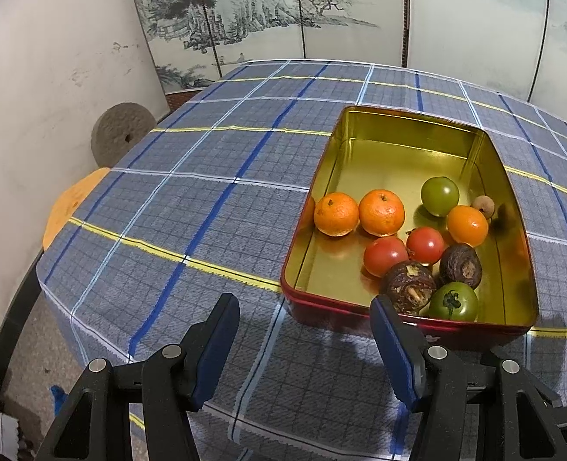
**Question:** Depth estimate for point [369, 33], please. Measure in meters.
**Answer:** The camera is 0.738 meters from point [369, 33].

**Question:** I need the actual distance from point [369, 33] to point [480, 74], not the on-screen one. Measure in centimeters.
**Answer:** Roughly 42.4 centimeters.

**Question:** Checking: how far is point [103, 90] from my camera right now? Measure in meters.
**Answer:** Approximately 1.132 meters.

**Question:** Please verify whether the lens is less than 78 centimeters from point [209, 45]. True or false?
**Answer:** False

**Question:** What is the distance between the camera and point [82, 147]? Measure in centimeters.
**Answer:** It's about 112.6 centimeters away.

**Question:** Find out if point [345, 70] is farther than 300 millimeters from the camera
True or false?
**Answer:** True

